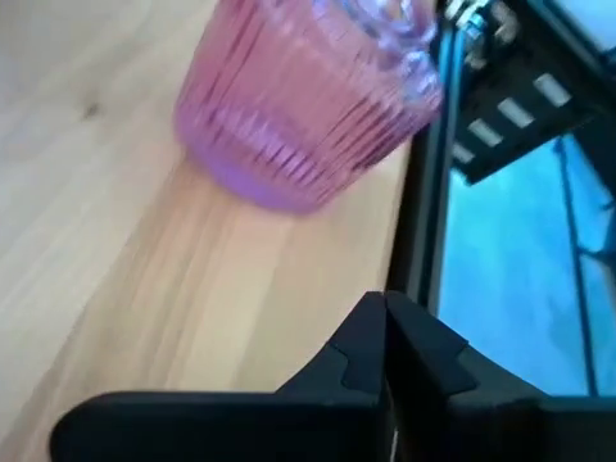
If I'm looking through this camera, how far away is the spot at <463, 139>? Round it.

Around 0.52 meters

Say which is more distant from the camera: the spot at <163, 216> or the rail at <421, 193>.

The rail at <421, 193>

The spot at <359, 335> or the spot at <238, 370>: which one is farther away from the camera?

The spot at <238, 370>

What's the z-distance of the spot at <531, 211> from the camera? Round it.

Around 2.00 meters

